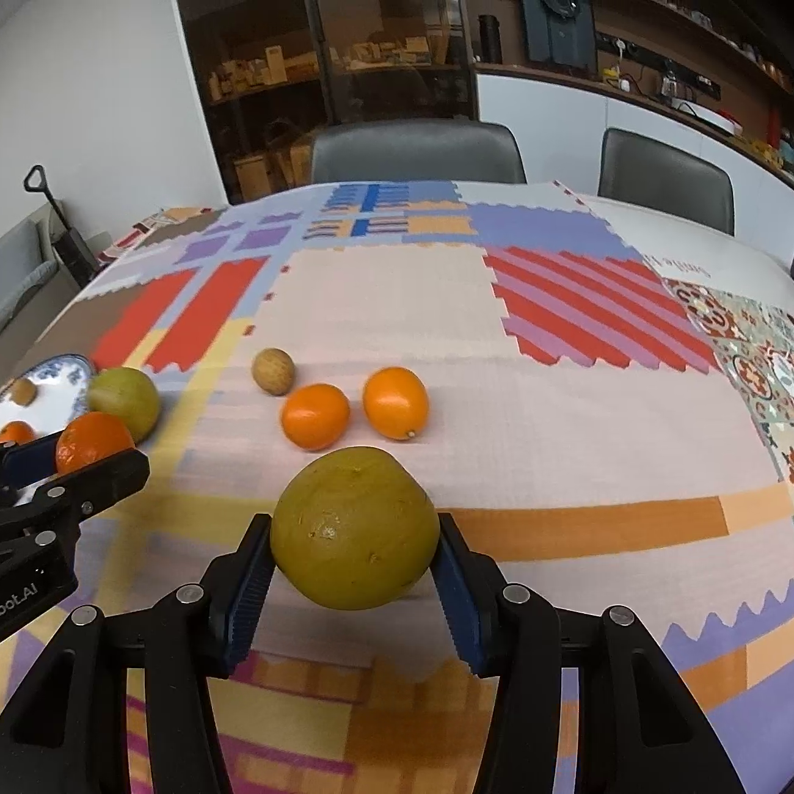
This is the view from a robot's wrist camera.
Looking at the picture, what's the actual width of the small brown fruit at (273,371)? I need it in mm. Just the number.
25
